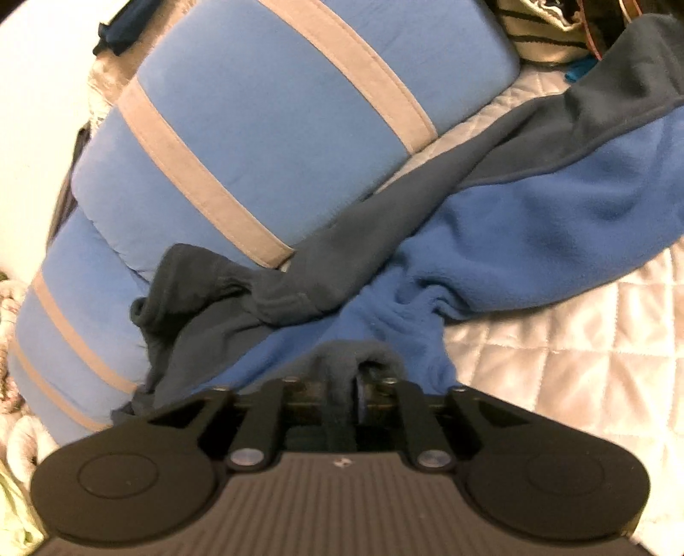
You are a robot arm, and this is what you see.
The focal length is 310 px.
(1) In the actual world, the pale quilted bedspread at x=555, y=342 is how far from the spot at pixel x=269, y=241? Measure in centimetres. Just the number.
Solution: 30.4
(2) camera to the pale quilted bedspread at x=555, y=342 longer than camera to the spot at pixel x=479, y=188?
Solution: Nope.
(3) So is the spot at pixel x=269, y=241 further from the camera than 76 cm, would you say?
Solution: Nope.
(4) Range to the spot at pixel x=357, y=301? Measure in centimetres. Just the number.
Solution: 22.8
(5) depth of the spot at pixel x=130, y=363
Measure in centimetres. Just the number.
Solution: 42.4
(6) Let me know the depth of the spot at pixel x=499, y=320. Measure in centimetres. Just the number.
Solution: 18.9
